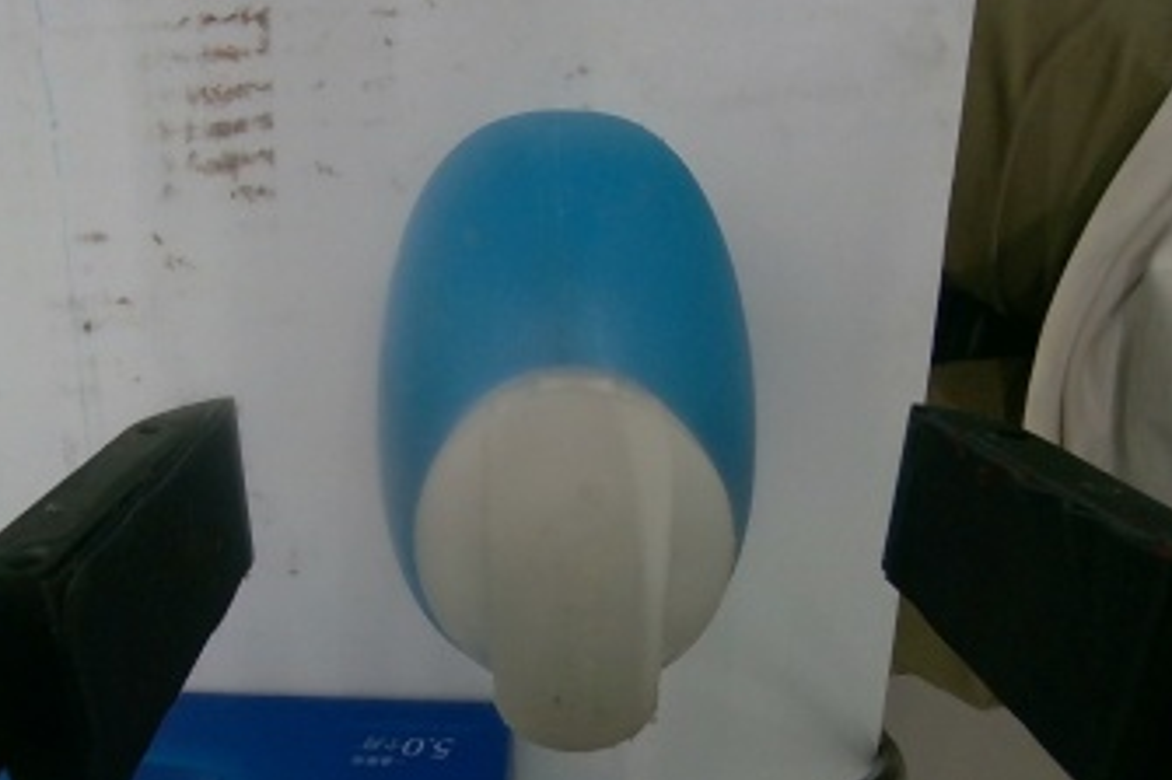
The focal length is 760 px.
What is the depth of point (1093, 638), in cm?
6.7
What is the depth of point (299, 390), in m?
0.27
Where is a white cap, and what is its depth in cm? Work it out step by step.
Position in the image: (568, 550)
Edge pixels: (478, 404), (663, 667)
Size in pixels = √((663 − 478)² + (667 − 404)²) = 322 px
True size ≈ 3.1 cm
Depth = focal length × true size ÷ size in pixels = 760 × 3.1 ÷ 322 = 7.3 cm
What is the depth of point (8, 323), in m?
0.27
